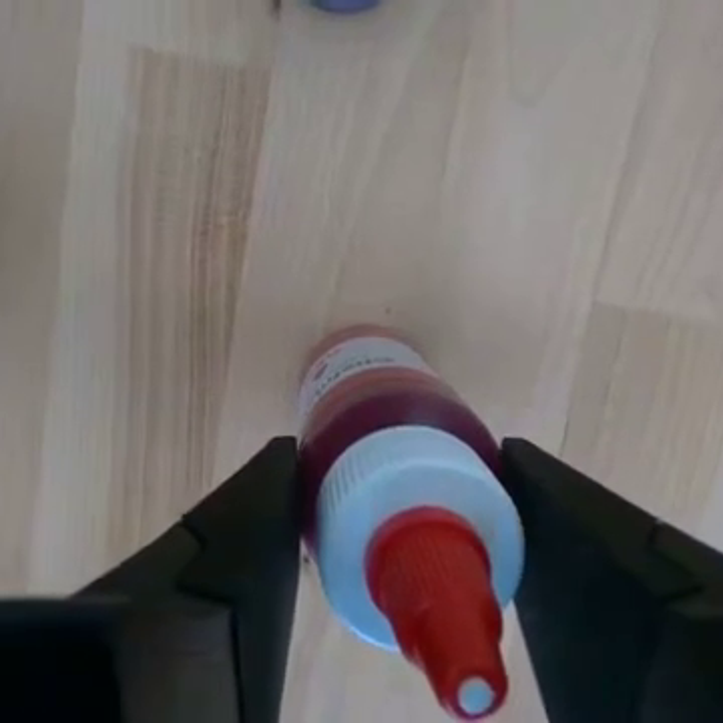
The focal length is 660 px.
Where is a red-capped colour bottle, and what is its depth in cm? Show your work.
Location: (414, 533)
Edges: (314, 552), (507, 495)
Apparent span = √((507 - 314)² + (552 - 495)²) = 201 px
True span ≈ 2.5 cm
Depth = focal length × true span / apparent span = 660 × 2.5 / 201 = 8.2 cm
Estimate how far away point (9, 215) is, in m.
0.17
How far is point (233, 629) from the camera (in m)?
0.06
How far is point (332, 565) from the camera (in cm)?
8.1
